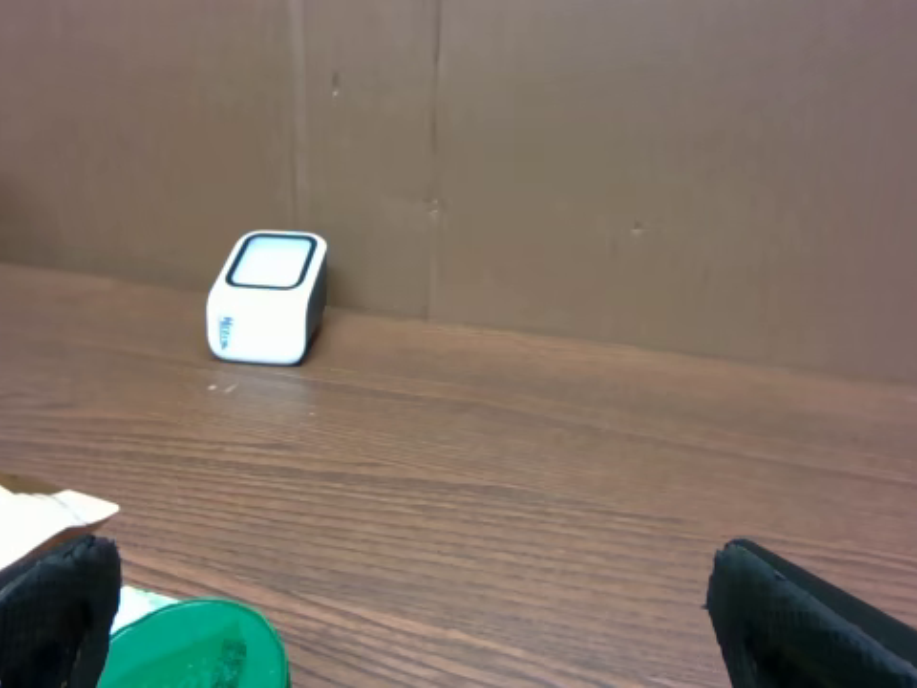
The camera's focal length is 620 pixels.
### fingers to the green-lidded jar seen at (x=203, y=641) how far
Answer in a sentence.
The green-lidded jar seen at (x=203, y=641) is 0.140 meters away.

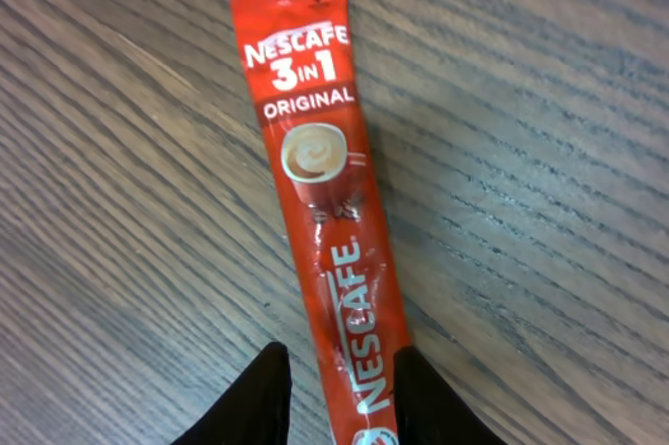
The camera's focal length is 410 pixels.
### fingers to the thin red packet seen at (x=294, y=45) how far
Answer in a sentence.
The thin red packet is 0.084 meters away.

